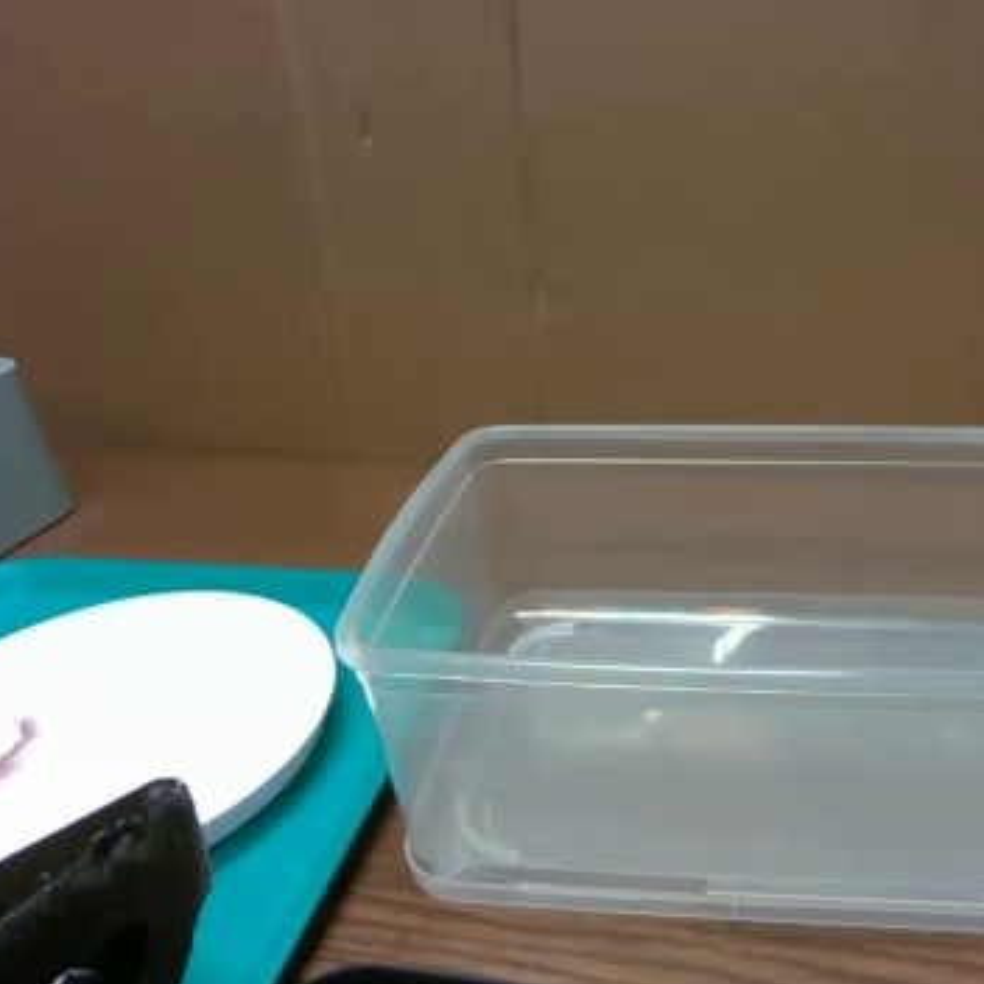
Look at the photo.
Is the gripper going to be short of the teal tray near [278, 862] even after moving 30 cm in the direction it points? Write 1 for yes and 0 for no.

0

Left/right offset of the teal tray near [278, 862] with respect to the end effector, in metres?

It comes to 0.129 m to the left.

